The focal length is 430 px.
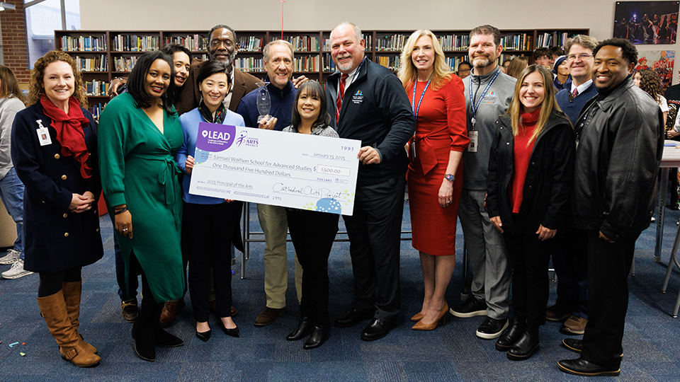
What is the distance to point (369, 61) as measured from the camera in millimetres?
2459

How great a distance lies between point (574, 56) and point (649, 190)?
1127mm

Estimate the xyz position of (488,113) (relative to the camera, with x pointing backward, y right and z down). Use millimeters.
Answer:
(-2508, 857, -448)

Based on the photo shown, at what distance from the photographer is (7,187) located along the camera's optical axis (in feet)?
11.5

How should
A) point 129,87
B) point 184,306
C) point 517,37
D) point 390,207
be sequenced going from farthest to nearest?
point 517,37
point 184,306
point 390,207
point 129,87

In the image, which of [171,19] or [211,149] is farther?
[171,19]

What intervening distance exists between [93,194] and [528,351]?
242cm

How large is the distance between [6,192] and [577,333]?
4.31 meters

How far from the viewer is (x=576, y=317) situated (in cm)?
263

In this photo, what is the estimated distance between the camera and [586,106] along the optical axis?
219 cm

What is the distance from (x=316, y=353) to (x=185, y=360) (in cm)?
70

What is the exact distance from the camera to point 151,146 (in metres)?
2.12

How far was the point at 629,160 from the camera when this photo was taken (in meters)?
1.91

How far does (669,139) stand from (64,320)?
6.28 meters

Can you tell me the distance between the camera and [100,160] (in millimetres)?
2057

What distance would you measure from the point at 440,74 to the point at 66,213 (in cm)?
207

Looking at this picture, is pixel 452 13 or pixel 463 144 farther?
pixel 452 13

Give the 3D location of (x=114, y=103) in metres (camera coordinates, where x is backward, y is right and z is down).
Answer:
(-2.06, -1.07, -0.41)

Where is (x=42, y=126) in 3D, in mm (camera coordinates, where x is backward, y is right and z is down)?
(-2045, -1400, -305)

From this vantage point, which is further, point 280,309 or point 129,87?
point 280,309

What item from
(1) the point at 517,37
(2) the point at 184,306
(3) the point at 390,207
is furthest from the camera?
(1) the point at 517,37

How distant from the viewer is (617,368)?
2.14 meters

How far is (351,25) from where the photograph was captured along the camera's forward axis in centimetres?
238
